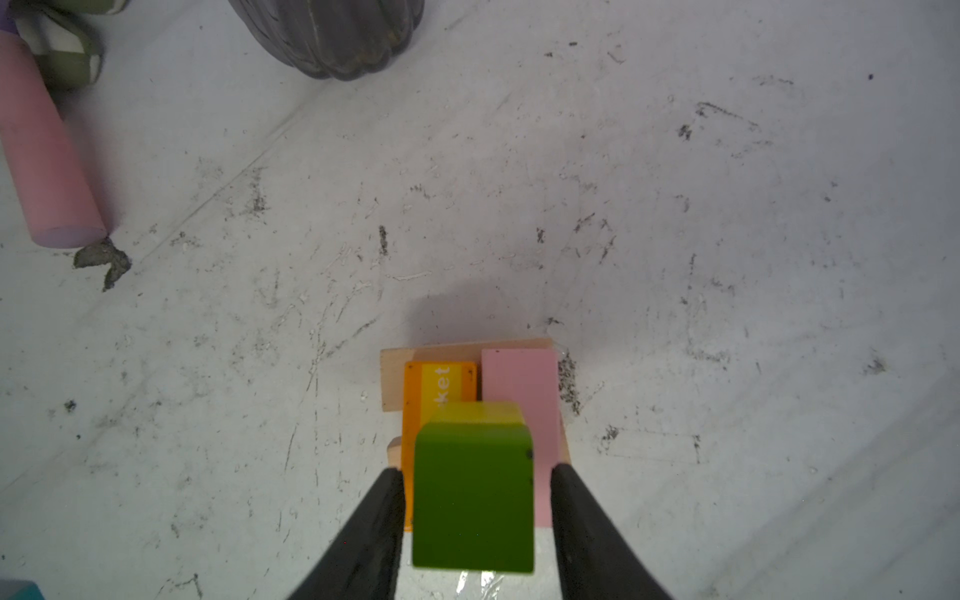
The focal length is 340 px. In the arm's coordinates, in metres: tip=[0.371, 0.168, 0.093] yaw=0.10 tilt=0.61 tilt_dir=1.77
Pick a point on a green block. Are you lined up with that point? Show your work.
Green block: pixel (475, 459)
Spot straight below the gripper: (470, 483)
Gap right in the image: about 0.002 m
Gap up in the image: about 0.009 m
Image right, in the arm's axes = (cos(yaw), sin(yaw)) = (cos(0.10), sin(0.10)) = (0.995, 0.100)
Image up, in the arm's axes = (-sin(yaw), cos(yaw)) = (-0.100, 0.995)
Move = gap right * image right + gap up * image up = 0.002 * (0.995, 0.100) + 0.009 * (-0.100, 0.995) = (0.001, 0.009) m
Target = tip + move = (0.371, 0.168) + (0.001, 0.009) = (0.372, 0.177) m
Length of the move = sqrt(0.001^2 + 0.009^2) = 0.009 m
Lined up (within 0.02 m)? 0.009 < 0.02, so yes
